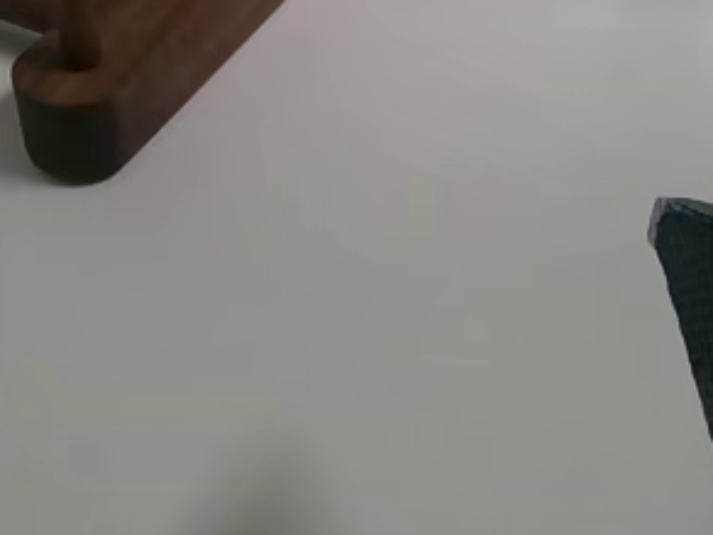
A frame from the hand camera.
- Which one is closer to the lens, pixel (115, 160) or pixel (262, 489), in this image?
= pixel (262, 489)
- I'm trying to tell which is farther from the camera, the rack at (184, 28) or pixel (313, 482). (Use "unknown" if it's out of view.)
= rack at (184, 28)
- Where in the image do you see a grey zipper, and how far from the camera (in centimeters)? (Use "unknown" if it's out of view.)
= unknown
